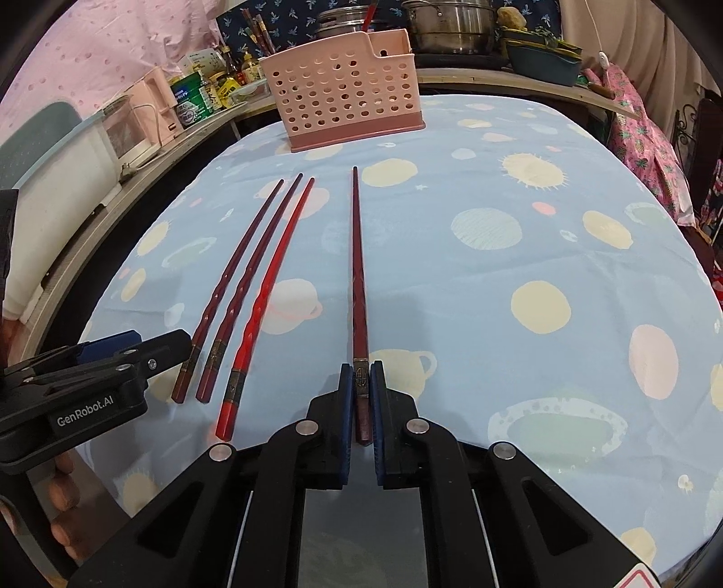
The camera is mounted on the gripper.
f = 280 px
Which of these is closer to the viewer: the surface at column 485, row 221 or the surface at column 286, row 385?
surface at column 286, row 385
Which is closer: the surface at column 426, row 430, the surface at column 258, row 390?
surface at column 426, row 430
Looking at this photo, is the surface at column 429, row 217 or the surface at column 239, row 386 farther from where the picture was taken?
surface at column 429, row 217
